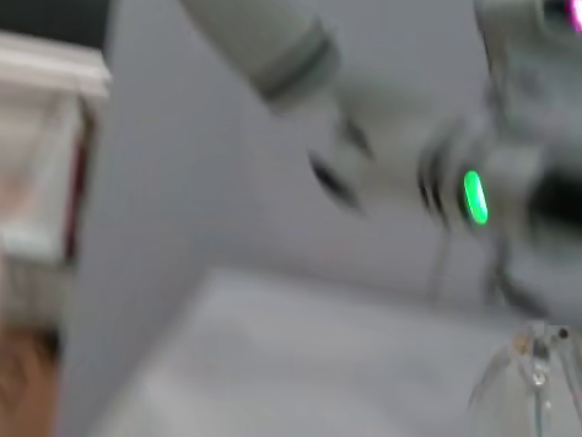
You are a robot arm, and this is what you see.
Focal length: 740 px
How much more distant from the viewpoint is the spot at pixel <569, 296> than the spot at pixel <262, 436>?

Roughly 10.0 inches.

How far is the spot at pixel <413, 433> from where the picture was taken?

Roughly 19.8 inches.

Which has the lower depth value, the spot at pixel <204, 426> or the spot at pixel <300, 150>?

The spot at pixel <204, 426>.

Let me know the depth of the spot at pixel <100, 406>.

Roughly 32.3 inches.

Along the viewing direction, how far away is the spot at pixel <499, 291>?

Roughly 28.6 inches.

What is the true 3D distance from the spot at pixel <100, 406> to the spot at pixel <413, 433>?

Roughly 17.1 inches.

